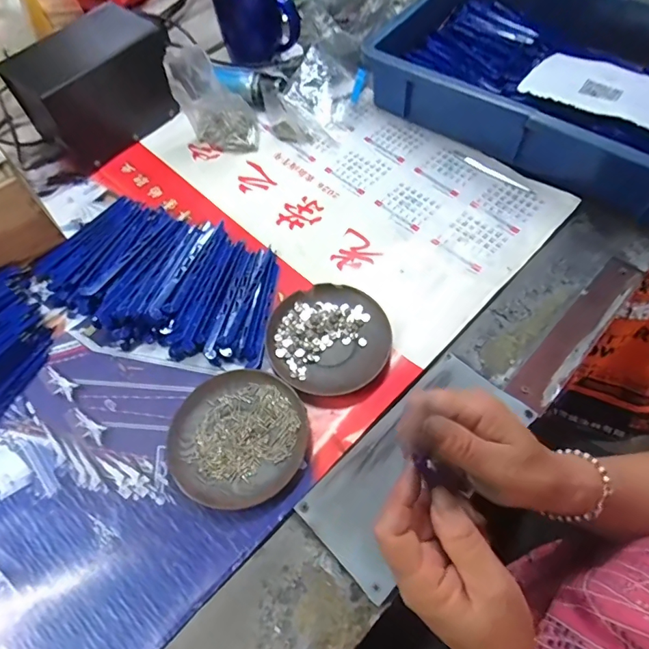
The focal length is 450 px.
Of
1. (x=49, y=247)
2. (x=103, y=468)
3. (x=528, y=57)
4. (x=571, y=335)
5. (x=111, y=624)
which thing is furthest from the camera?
(x=528, y=57)

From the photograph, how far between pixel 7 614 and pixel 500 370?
445 mm

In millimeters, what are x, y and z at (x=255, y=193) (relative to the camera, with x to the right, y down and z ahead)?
(-81, -153, 531)

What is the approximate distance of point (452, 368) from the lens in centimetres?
40.7

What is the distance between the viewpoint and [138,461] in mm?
386

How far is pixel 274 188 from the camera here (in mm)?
535

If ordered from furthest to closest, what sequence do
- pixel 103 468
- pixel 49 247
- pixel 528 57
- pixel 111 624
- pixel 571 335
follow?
1. pixel 528 57
2. pixel 49 247
3. pixel 571 335
4. pixel 103 468
5. pixel 111 624

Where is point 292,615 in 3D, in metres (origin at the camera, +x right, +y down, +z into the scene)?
(-0.024, 0.215, 0.324)

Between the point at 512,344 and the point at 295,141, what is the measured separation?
0.36m

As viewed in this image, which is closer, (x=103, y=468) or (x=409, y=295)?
(x=103, y=468)

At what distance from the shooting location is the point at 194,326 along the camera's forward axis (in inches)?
16.75

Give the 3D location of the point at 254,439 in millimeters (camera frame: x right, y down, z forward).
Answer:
(-60, 99, 382)

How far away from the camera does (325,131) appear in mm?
568

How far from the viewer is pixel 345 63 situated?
0.60m

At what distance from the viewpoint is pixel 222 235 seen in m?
0.48

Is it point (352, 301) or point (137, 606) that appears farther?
point (352, 301)

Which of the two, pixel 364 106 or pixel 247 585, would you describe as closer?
pixel 247 585

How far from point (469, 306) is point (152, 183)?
39.5cm

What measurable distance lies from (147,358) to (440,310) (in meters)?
0.29

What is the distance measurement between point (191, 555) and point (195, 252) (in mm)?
282

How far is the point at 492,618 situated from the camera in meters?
0.23

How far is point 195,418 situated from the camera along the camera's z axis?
0.39 metres

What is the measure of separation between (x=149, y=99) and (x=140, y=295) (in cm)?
29.3
